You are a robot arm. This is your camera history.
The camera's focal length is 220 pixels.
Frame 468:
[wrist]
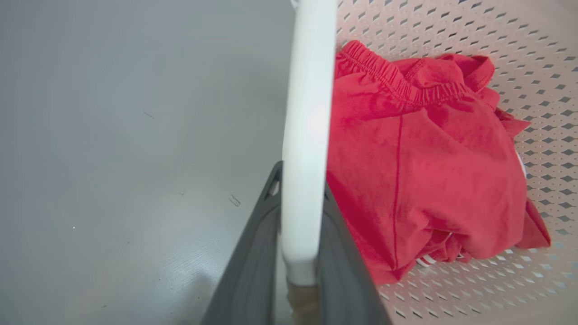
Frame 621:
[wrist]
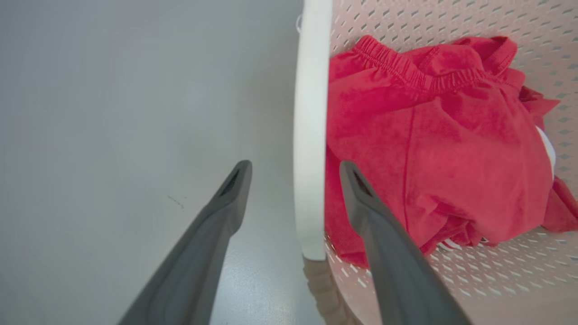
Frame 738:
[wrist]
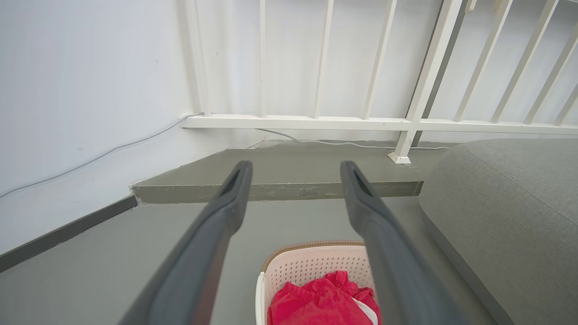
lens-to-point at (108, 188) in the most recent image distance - 63 centimeters
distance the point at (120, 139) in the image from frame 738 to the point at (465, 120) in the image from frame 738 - 129 centimeters
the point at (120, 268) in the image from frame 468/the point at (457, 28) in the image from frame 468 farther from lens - The point at (120, 268) in the image from frame 468
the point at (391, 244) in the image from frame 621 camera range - 7 centimeters
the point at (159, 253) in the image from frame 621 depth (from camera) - 22 centimeters
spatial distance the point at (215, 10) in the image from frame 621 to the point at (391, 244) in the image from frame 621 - 24 centimeters
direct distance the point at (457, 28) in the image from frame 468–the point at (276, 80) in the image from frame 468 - 14 centimeters
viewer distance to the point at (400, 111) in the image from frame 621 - 15 centimeters
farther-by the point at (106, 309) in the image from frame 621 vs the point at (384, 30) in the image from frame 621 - 5 centimeters
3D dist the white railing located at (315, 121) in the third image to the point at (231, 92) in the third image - 33 centimeters
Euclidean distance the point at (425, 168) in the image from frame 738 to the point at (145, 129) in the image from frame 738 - 101 centimeters
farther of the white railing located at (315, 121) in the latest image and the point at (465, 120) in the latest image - The point at (465, 120) in the latest image
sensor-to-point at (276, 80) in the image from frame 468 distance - 20 centimeters
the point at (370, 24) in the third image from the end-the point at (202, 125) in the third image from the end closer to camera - The point at (370, 24) in the third image from the end
